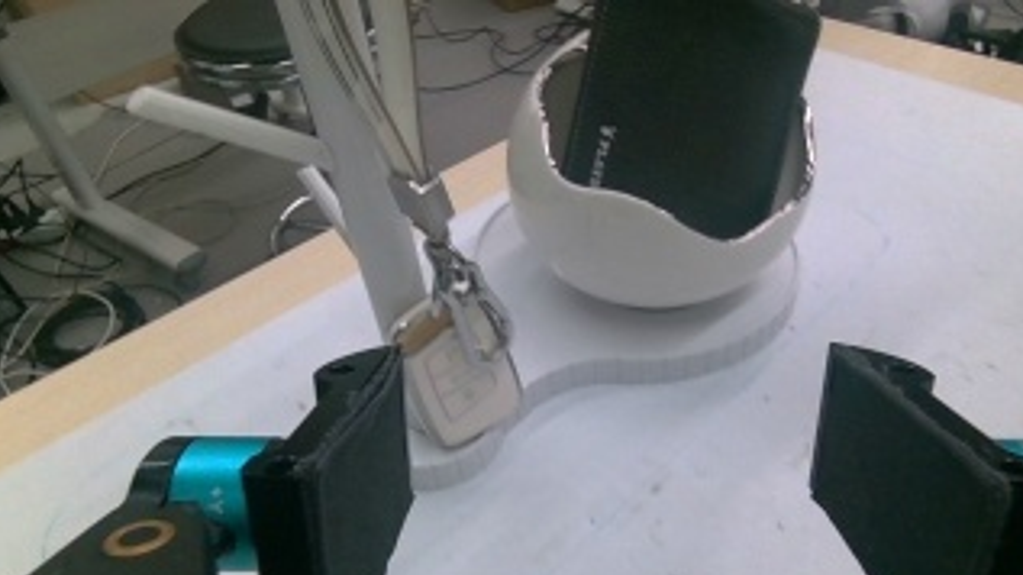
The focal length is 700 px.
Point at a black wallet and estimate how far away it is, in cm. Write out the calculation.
Pixel: (695, 66)
Edges: (586, 77), (789, 128)
Span in pixels = √((789 - 586)² + (128 - 77)²) = 209 px
True span ≈ 9.0 cm
Distance = focal length · true span / span in pixels = 700 · 9.0 / 209 = 30.1 cm
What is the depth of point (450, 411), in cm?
27.3
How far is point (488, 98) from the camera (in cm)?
200.3
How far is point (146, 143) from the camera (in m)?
1.889
